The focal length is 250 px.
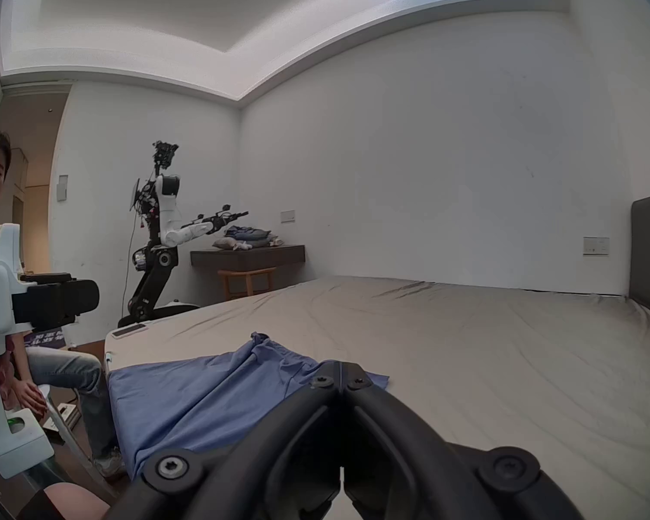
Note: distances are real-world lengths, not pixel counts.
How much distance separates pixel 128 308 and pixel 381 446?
179.8 centimetres

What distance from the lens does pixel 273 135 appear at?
2.072m

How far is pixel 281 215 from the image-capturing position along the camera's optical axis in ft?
6.896

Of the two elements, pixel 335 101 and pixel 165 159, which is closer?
pixel 165 159

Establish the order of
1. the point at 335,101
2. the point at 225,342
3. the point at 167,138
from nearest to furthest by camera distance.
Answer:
1. the point at 225,342
2. the point at 335,101
3. the point at 167,138

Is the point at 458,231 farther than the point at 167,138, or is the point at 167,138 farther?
the point at 167,138

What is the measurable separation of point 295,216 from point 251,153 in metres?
0.933

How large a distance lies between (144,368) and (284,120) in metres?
2.132

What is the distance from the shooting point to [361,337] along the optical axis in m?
0.709

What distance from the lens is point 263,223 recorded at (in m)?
2.259

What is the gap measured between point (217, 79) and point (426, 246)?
8.625 ft

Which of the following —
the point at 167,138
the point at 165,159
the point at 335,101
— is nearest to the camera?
the point at 165,159

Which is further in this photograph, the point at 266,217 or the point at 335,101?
the point at 266,217

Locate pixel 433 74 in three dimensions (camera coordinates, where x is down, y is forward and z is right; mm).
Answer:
(-1187, 1167, 666)

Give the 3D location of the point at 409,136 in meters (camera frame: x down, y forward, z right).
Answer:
(-0.770, 1.339, 0.517)

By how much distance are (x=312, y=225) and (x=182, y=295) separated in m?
1.380

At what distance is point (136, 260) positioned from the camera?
4.185 ft

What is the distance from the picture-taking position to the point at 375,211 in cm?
154.9

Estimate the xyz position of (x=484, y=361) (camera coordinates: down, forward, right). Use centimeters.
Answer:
(24.6, 47.6, 38.1)

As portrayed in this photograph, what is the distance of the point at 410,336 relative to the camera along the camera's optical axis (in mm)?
685

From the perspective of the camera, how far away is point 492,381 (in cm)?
39.1

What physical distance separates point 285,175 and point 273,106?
0.777 metres

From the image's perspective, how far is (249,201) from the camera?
2362 mm
